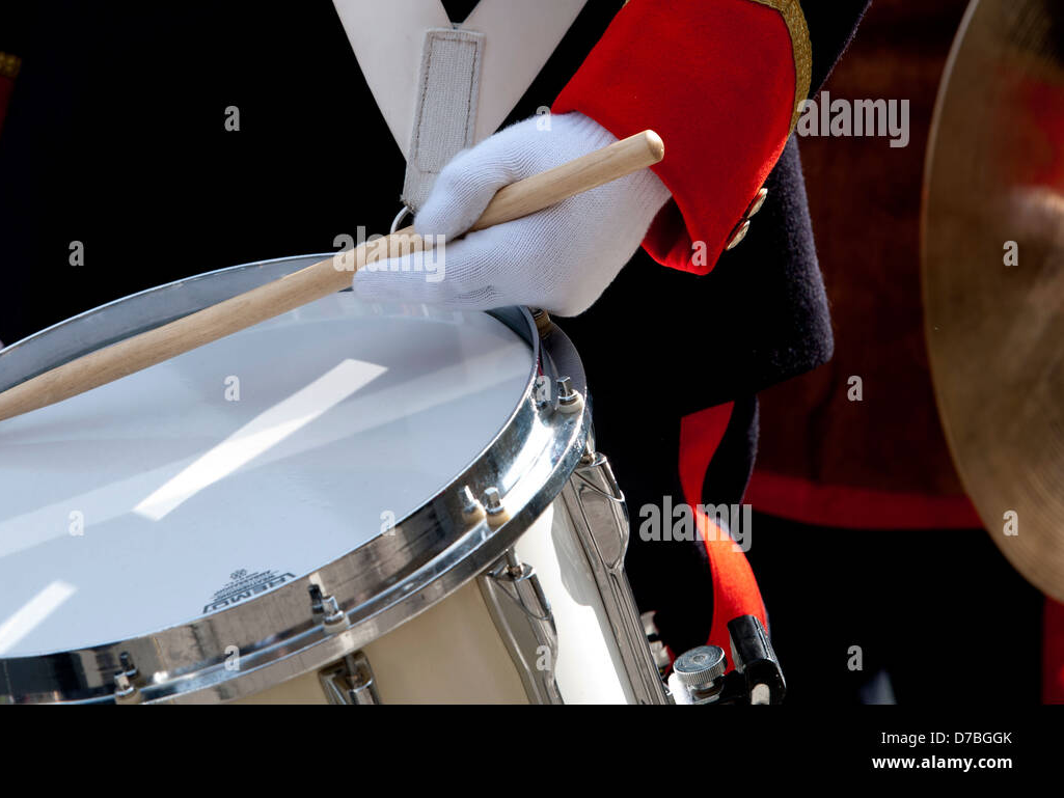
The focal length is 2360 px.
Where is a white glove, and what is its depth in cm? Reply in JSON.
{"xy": [525, 244], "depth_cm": 101.2}
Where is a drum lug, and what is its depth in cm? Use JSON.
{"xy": [608, 567], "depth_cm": 104.5}
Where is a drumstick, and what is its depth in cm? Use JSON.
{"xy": [277, 298], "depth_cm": 103.9}
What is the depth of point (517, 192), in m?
1.008
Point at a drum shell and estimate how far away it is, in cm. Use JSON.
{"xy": [195, 648], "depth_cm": 93.2}
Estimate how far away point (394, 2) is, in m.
1.114
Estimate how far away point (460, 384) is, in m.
1.056
